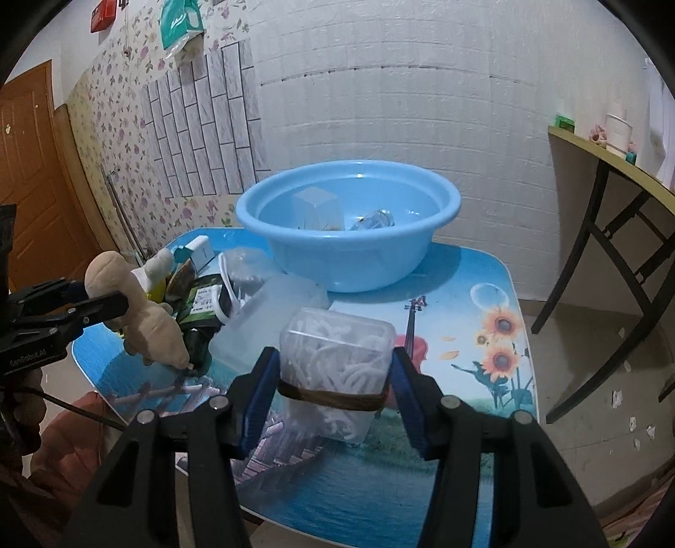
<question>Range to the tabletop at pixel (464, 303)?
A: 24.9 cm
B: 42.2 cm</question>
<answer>A: 24.9 cm</answer>
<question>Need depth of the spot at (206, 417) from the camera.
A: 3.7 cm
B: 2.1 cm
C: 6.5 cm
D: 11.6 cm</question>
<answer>C: 6.5 cm</answer>
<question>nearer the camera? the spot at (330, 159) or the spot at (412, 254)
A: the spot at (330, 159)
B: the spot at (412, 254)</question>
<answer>B: the spot at (412, 254)</answer>
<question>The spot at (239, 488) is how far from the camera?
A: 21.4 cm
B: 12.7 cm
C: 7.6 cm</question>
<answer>B: 12.7 cm</answer>
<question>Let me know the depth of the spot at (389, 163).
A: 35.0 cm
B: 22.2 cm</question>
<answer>A: 35.0 cm</answer>
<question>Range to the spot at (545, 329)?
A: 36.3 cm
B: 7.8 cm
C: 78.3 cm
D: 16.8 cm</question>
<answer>C: 78.3 cm</answer>
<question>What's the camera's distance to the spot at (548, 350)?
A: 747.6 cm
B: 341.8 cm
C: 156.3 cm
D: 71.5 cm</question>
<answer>D: 71.5 cm</answer>
